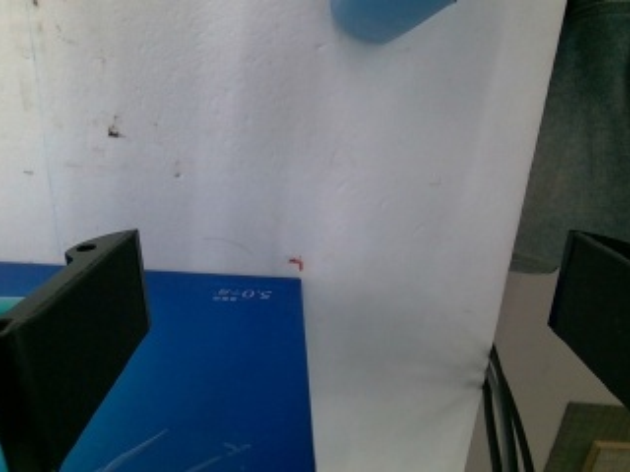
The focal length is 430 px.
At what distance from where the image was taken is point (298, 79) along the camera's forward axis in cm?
24.5

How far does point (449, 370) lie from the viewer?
1.025ft

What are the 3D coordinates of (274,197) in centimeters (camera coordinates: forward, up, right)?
(26.5, 2.4, -2.5)

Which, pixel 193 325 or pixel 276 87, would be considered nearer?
pixel 193 325

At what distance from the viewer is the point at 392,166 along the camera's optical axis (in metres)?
0.26

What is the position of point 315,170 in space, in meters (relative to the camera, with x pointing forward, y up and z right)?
(0.261, 0.040, 0.000)

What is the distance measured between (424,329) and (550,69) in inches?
7.18

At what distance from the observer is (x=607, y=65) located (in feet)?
1.12

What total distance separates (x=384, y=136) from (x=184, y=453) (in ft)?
0.65

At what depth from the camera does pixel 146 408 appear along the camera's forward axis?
0.510 ft

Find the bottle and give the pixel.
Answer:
(386, 14)

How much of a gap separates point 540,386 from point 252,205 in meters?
1.11

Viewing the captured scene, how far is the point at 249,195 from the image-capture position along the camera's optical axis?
0.864 feet

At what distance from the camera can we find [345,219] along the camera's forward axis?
0.27m

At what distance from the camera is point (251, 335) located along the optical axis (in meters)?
0.21

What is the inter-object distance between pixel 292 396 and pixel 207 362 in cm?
4.2

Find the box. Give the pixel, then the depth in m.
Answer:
(219, 384), 0.173 m

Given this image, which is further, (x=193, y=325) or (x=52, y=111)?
(x=52, y=111)

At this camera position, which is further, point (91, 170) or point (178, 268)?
point (178, 268)
